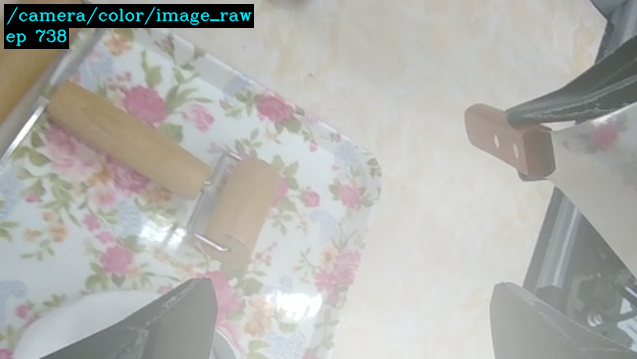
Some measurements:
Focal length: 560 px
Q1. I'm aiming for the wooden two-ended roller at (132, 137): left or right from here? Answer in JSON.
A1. {"result": "left"}

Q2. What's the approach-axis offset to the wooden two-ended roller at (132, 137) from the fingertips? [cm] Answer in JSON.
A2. {"result_cm": 15.1}

